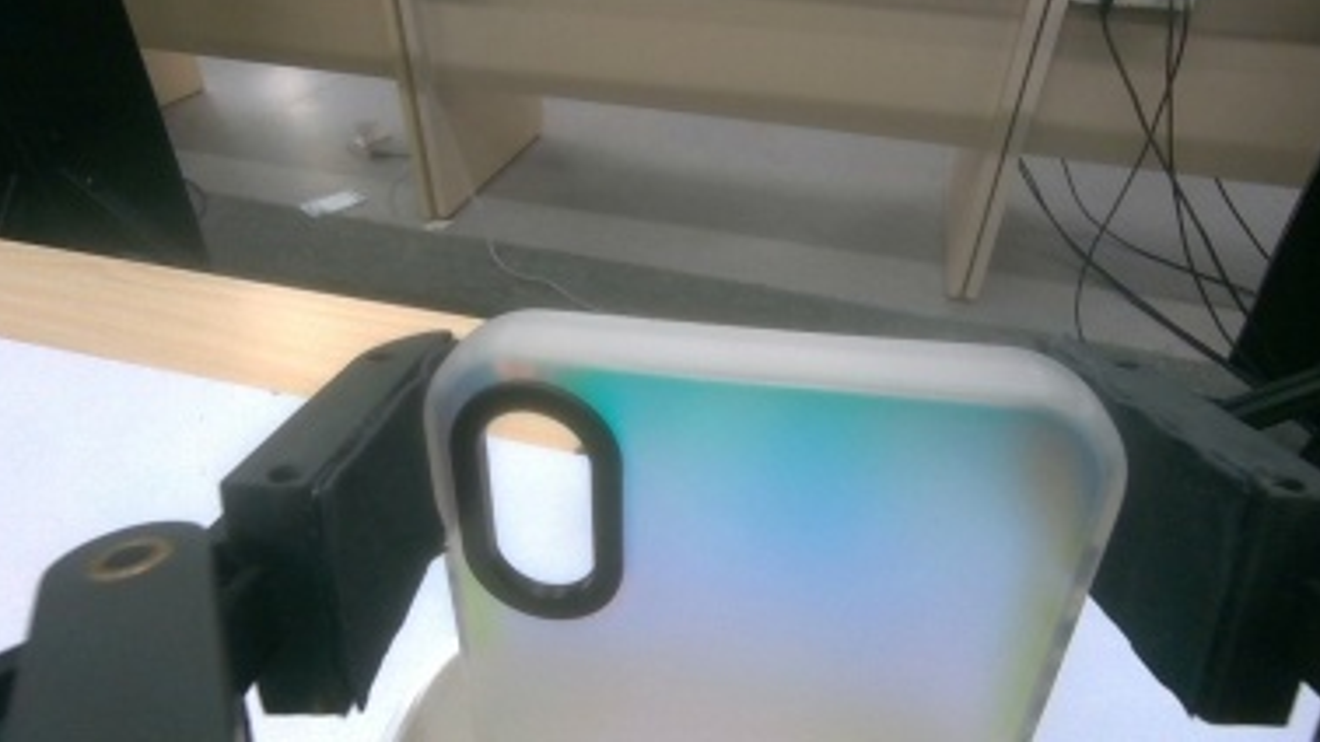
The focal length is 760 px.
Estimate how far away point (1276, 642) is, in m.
0.07
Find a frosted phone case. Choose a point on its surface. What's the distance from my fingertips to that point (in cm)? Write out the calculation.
Where the fingertips would meet: at (729, 367), depth ≈ 11.2 cm
Frosted phone case: at (856, 491), depth ≈ 7.8 cm
Ahead = object depth − fingertip depth = 7.8 − 11.2 = -3.4 cm
Right of the fingertips ≈ 1.0 cm
Down from the fingertips ≈ 1.1 cm
Straight-line distance = √(ahead² + right² + down²) = √((-3.4)² + 1.0² + 1.1²) = 3.7 cm
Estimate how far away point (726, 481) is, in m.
0.08
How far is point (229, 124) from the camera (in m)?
2.23
